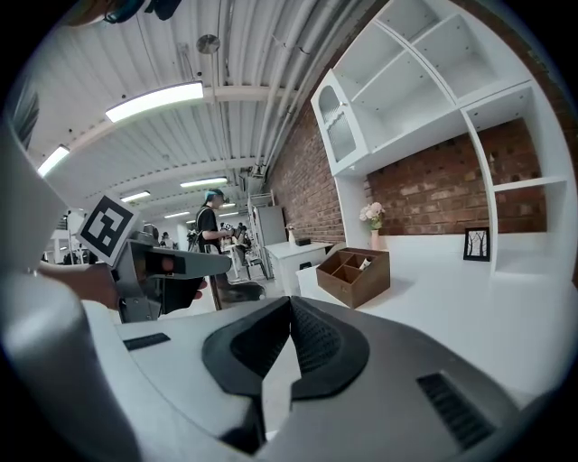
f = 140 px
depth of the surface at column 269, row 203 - 367 cm
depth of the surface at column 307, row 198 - 187 cm
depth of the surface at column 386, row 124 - 58 cm
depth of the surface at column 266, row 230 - 278 cm
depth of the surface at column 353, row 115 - 53 cm
